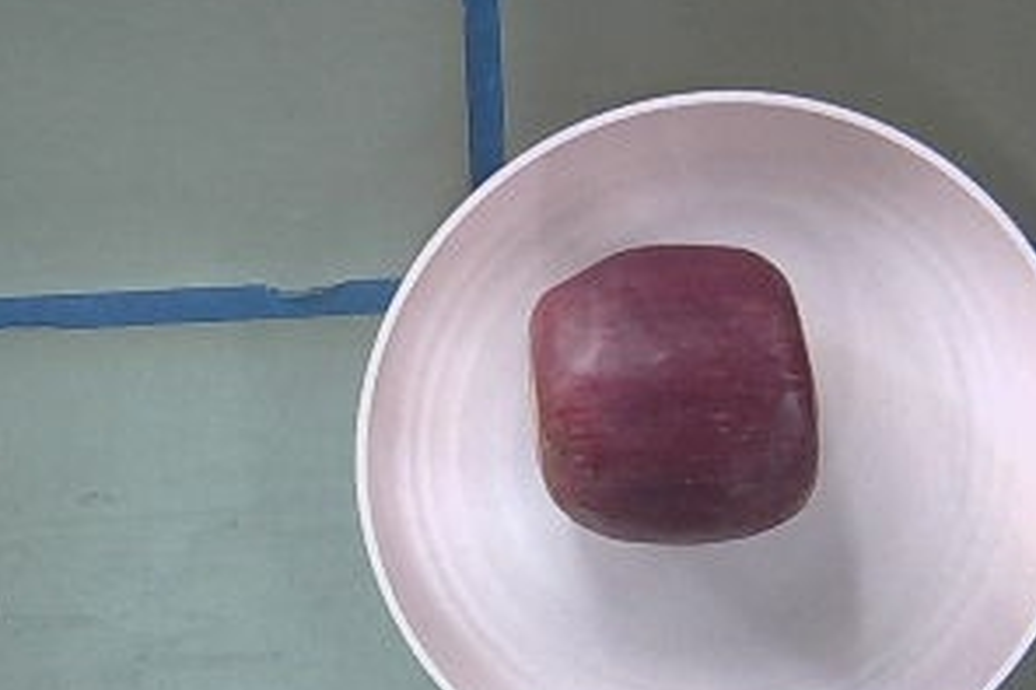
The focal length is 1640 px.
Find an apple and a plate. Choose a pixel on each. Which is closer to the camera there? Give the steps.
Apple: at (670, 348), depth ≈ 38.2 cm
Plate: at (771, 667), depth ≈ 46.9 cm
Compare the depths: 38.2 < 46.9
Closer: apple
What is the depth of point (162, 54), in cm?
45.2
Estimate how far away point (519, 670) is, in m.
0.465
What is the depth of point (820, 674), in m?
0.467
